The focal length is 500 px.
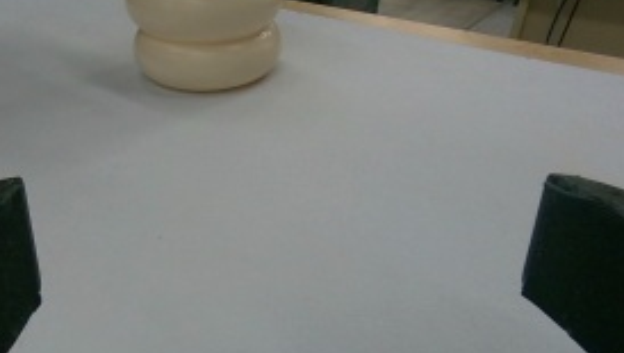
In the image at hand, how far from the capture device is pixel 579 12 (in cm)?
138.1

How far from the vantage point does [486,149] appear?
0.278 meters

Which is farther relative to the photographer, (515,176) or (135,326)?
(515,176)

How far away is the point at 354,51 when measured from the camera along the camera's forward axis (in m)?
0.400

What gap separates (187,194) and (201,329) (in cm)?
8.1

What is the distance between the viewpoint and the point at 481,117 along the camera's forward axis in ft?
1.018

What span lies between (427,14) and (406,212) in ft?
9.764

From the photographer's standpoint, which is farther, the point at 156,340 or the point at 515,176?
the point at 515,176

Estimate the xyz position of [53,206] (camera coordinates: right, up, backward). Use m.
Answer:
(-0.120, -0.014, -0.217)

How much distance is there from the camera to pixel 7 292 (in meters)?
0.072

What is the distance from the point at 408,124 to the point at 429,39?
0.514 ft

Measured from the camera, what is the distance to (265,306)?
0.177 meters

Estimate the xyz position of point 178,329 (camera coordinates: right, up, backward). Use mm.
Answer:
(-46, -53, -165)

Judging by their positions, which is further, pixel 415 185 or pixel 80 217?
pixel 415 185

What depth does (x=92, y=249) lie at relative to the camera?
0.195 m

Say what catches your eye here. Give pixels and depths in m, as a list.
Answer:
- cup (208, 7): 0.291 m

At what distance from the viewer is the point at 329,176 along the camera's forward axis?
24.9 cm

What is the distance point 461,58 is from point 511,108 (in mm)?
86
